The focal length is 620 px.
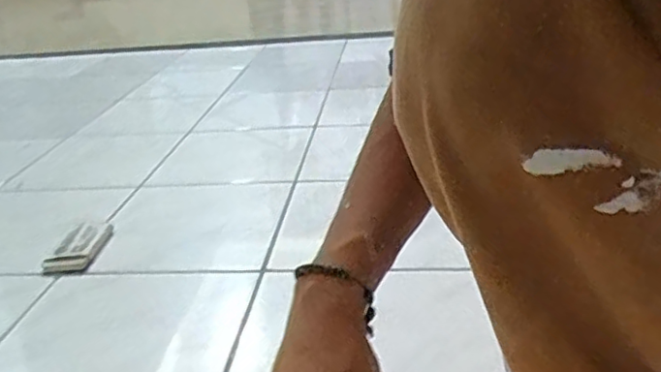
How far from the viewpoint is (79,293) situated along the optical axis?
33.41 inches

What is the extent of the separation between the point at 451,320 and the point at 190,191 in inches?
23.49

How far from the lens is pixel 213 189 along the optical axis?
1150 millimetres

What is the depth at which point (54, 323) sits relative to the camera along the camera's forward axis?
78.5cm

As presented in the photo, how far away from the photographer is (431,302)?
2.456ft

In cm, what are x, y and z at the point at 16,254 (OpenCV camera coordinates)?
(-49.1, 10.7, 96.5)

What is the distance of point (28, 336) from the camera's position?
2.498 ft

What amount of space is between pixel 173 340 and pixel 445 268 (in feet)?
1.143

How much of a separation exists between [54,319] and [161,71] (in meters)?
1.319

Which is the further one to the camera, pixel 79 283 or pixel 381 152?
pixel 79 283

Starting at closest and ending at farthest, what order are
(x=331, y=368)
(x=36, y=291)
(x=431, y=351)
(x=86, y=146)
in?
(x=331, y=368) < (x=431, y=351) < (x=36, y=291) < (x=86, y=146)

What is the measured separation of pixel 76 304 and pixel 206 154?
551mm

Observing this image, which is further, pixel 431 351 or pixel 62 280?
pixel 62 280

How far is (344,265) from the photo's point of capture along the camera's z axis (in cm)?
40.4

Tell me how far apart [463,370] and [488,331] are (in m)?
0.068

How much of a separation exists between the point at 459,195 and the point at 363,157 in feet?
0.771

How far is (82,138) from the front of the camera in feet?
4.776

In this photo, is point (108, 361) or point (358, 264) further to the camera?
point (108, 361)

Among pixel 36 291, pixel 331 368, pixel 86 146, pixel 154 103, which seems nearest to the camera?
pixel 331 368

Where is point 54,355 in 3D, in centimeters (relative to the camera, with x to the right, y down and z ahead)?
(-32.4, 19.8, 72.3)

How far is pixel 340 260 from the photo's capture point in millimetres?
409

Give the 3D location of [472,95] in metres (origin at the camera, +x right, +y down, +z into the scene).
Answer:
(0.049, -0.031, 0.211)

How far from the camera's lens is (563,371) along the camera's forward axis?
27.0 cm
